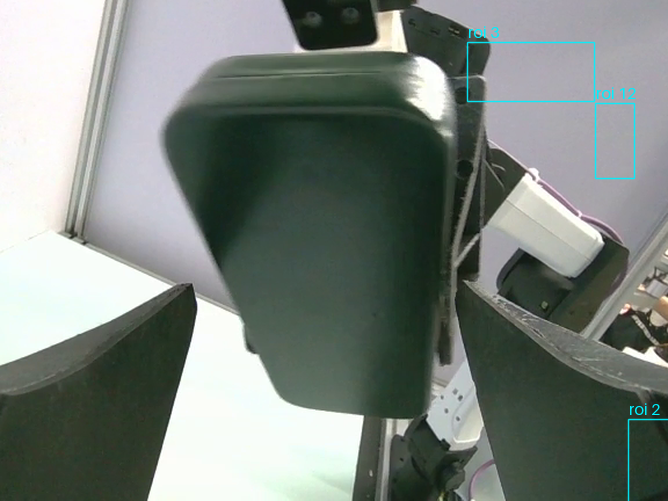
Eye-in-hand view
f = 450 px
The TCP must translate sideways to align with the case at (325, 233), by 1 mm right.
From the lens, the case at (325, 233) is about 116 mm away.
